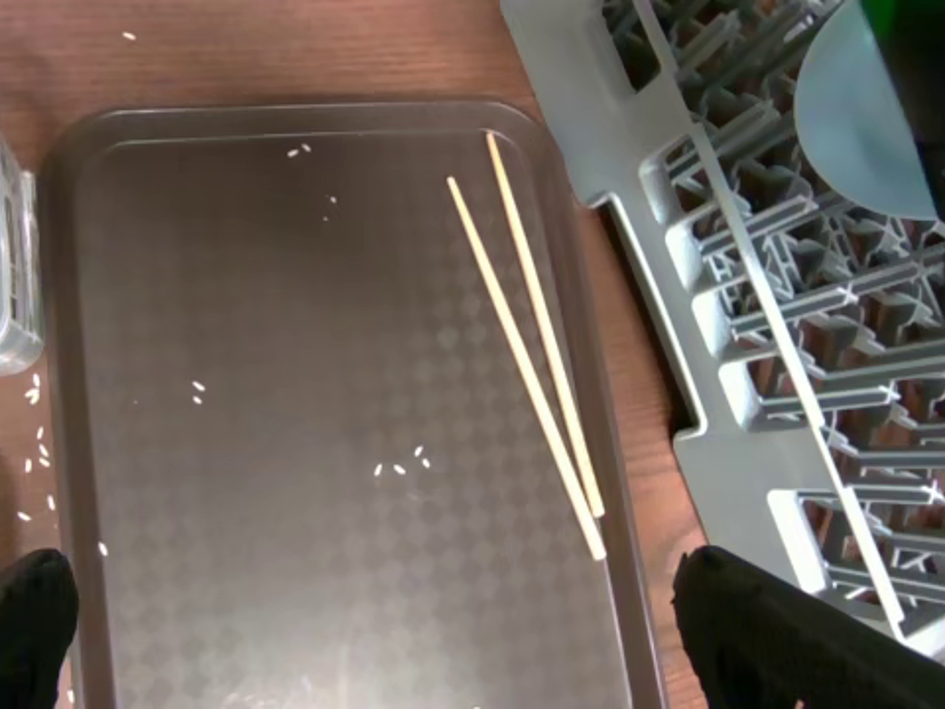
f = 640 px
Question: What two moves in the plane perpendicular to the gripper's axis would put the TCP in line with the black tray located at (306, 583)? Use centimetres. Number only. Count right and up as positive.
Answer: [-3.7, -18.0]

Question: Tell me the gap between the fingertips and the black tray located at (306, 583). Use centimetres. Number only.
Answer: 25.3

